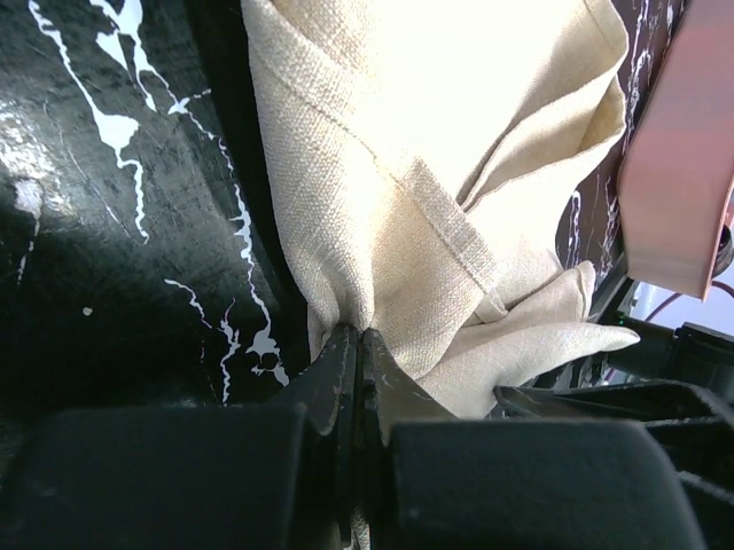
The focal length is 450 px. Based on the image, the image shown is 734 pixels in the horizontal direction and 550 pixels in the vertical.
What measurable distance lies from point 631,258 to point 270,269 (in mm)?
490

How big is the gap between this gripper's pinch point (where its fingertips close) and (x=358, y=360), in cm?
2.7

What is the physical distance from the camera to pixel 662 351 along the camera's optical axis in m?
0.461

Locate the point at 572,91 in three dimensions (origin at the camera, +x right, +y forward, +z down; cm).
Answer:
(11.3, 24.5, -10.4)

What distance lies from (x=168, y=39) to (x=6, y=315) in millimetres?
65

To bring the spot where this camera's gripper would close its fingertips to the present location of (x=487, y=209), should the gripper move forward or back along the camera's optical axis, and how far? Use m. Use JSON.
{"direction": "forward", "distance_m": 0.063}

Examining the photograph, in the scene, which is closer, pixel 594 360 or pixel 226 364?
pixel 226 364

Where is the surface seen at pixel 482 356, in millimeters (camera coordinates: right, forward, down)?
(48, 189, 33)

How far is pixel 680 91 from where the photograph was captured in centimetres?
39.4

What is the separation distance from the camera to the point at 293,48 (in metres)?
0.103

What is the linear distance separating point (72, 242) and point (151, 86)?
0.037m

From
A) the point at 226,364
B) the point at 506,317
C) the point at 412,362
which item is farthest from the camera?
the point at 506,317

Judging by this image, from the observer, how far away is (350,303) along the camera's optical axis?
134 mm

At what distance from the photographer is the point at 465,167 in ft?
0.642

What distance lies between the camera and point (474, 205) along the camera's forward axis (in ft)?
0.672

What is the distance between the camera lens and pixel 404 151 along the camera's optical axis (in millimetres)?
129

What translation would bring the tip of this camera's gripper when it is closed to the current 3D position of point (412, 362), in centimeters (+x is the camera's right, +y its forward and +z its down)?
(1.7, 0.7, 1.0)

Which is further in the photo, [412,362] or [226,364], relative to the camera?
[412,362]

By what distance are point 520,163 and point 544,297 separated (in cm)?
7.7

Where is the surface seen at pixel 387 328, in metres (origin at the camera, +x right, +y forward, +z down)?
(0.006, 0.153, 0.017)

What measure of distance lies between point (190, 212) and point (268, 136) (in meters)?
0.027

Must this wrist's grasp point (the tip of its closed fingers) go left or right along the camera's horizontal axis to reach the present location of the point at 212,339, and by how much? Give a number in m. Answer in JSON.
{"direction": "left", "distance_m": 0.041}

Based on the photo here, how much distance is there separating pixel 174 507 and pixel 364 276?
0.104 m

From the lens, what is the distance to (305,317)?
0.148 meters

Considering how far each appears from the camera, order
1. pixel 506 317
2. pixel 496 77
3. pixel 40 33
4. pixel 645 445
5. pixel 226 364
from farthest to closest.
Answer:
pixel 506 317 > pixel 496 77 > pixel 226 364 > pixel 40 33 > pixel 645 445

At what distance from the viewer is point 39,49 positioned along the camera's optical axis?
0.260 ft

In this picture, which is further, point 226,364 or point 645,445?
point 226,364
